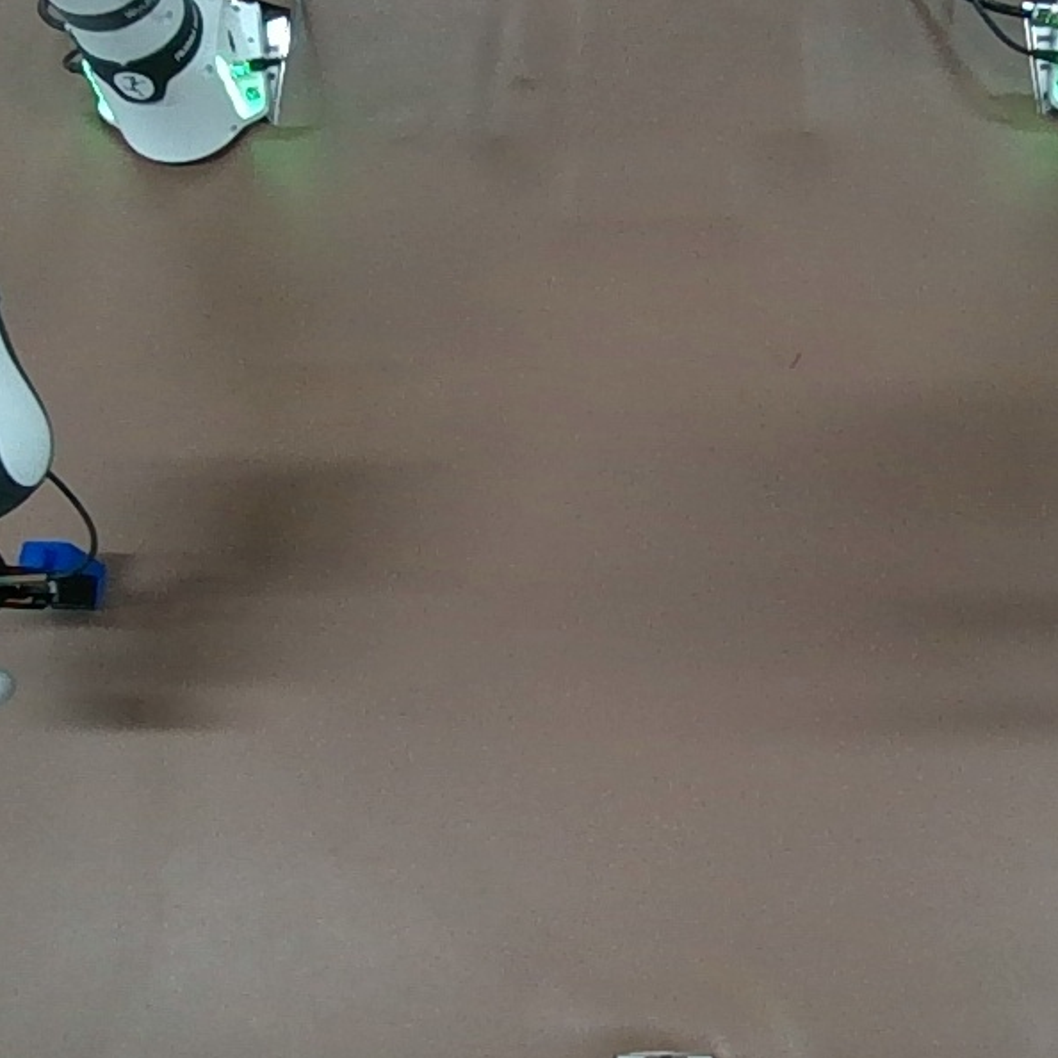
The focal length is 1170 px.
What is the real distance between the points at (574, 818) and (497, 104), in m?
0.782
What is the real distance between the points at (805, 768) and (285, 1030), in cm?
49.4
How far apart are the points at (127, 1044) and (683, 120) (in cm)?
104.5
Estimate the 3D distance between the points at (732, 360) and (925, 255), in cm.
23.9
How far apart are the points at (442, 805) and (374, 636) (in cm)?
17.2
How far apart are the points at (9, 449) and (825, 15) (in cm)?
100.5
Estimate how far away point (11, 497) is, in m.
0.753
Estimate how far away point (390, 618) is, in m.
1.113
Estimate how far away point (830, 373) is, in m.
1.190
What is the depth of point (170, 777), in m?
1.061
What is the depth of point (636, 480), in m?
1.153
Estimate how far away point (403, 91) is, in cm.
132.7
